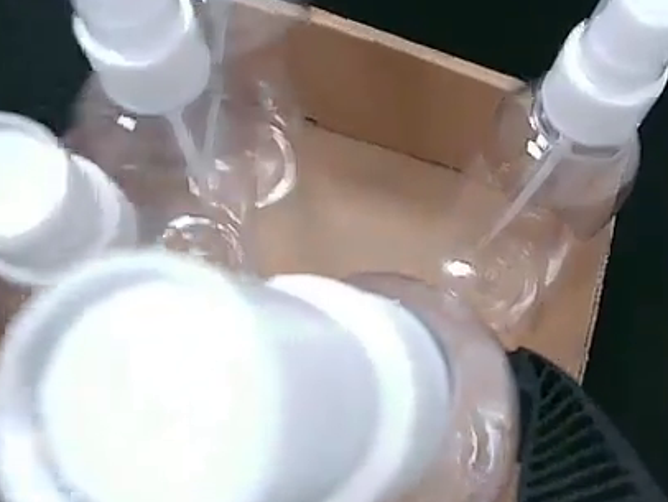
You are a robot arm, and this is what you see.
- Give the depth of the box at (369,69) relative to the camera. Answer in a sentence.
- Along the camera's viewing axis, the box at (369,69) is 24.9cm out.
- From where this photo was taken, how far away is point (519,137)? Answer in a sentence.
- The distance from the camera to point (519,137) is 18.8cm.
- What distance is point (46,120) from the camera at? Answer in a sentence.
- The z-distance from the camera to point (46,120) is 28.3cm.
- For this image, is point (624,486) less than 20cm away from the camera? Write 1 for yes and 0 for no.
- 1
